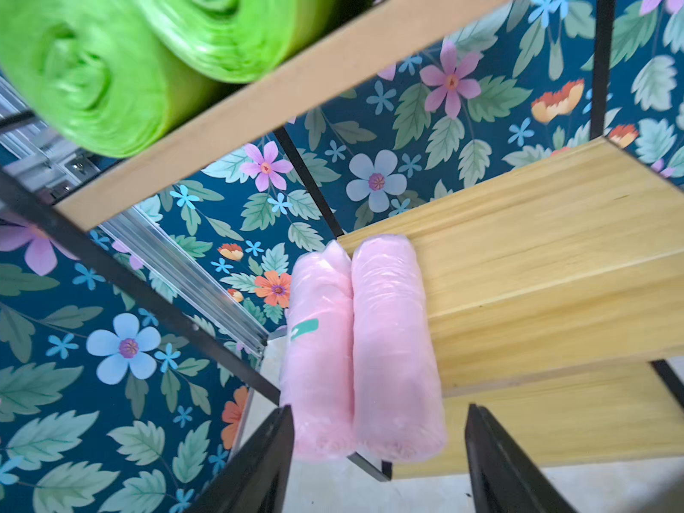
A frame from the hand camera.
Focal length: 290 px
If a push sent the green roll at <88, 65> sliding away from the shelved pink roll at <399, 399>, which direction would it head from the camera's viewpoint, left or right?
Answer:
Left.
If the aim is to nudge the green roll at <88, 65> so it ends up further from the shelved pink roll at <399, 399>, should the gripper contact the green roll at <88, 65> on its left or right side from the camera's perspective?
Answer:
Right.
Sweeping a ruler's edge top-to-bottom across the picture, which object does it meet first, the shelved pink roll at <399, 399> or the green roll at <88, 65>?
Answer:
The green roll.
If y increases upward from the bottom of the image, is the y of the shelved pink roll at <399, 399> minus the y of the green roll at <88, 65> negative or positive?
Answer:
Negative.
